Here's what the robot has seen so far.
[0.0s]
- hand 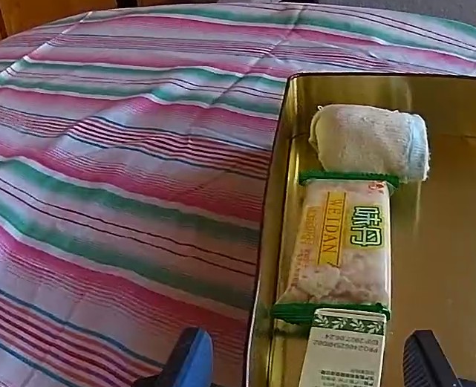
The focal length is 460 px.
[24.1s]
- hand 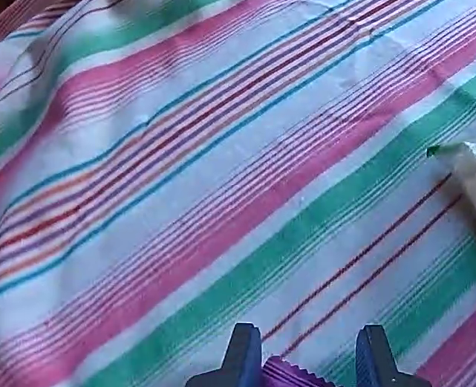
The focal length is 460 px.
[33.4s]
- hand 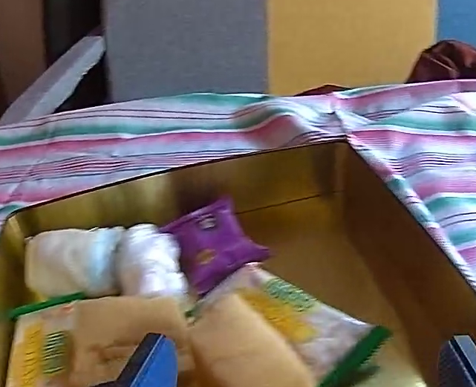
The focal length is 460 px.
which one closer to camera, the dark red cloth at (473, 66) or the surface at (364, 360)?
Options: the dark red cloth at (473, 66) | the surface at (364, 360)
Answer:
the surface at (364, 360)
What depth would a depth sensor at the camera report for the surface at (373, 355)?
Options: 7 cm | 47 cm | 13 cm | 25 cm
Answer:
25 cm
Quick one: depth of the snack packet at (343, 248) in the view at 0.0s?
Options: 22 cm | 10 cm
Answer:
22 cm
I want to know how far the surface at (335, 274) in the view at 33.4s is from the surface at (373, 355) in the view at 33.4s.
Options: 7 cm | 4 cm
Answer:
7 cm
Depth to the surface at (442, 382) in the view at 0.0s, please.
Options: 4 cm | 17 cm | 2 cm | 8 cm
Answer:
8 cm
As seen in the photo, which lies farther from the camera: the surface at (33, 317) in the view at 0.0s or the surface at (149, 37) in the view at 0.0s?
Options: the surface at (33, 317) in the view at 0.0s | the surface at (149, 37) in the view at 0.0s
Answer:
the surface at (149, 37) in the view at 0.0s
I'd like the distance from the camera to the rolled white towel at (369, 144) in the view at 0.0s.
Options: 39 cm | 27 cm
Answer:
27 cm
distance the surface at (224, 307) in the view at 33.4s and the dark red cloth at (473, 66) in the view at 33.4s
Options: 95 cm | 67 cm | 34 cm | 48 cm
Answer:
67 cm
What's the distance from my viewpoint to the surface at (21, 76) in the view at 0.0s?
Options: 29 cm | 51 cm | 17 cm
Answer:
51 cm
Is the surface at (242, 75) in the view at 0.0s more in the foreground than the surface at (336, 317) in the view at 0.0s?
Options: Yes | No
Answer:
No
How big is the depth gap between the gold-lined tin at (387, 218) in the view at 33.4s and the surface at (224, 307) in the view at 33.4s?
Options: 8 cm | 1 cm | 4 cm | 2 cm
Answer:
8 cm
